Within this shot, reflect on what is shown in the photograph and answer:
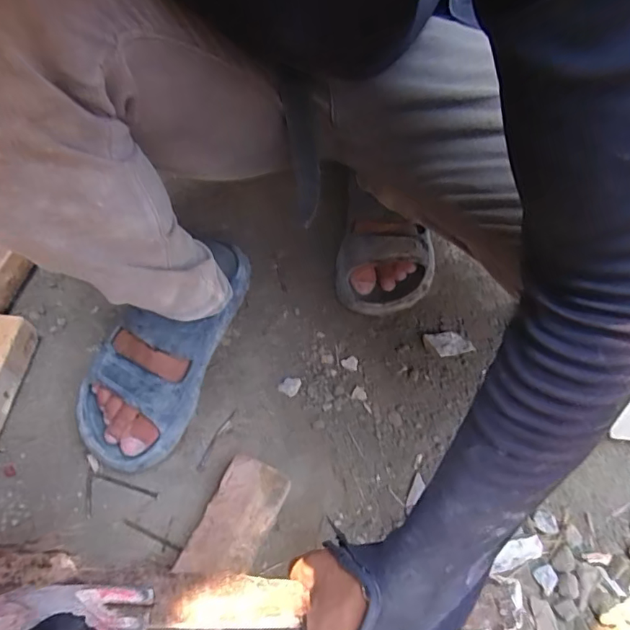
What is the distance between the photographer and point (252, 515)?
46.0cm

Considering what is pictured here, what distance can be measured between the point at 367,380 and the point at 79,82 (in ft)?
1.405

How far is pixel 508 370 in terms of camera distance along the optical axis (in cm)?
28.2

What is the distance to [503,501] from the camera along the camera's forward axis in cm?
28.4

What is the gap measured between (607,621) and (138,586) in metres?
0.409

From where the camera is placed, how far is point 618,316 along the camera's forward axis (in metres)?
0.241

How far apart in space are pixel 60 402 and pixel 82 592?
25.3cm

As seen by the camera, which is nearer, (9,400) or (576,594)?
(576,594)

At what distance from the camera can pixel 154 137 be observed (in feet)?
1.021

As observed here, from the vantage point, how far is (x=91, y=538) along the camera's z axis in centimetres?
48.1

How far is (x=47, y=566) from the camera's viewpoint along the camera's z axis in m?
0.386

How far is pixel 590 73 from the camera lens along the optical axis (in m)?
0.190

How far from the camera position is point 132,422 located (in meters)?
0.500

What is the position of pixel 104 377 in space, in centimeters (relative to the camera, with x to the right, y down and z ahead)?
(-21.3, 6.3, 50.3)

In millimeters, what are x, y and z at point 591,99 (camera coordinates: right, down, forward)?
(108, -84, 194)

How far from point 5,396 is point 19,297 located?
0.450ft

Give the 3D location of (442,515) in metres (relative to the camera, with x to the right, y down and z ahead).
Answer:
(0.077, 0.120, 0.298)

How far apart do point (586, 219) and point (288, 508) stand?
0.391m

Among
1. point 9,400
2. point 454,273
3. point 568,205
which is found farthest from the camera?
point 454,273

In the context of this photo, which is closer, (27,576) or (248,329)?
(27,576)

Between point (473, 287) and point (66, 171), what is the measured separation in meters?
0.518

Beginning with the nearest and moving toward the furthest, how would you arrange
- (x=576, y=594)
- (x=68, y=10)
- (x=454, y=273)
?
(x=68, y=10), (x=576, y=594), (x=454, y=273)

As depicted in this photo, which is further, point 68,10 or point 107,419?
point 107,419
